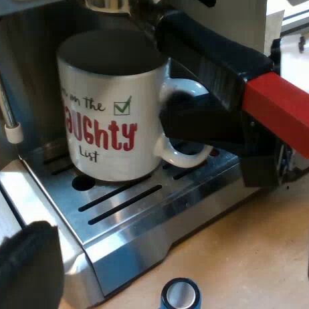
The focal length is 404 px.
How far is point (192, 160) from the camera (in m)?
0.320
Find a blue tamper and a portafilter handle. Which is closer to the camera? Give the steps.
Blue tamper: at (178, 294), depth ≈ 24.9 cm
Portafilter handle: at (213, 55), depth ≈ 20.7 cm
Comparison: 20.7 < 24.9
Closer to the camera: portafilter handle
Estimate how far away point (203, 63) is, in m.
0.212
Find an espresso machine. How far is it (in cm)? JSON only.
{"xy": [25, 35], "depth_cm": 28.8}
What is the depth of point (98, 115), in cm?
28.1
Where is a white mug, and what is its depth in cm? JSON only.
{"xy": [110, 116], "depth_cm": 28.0}
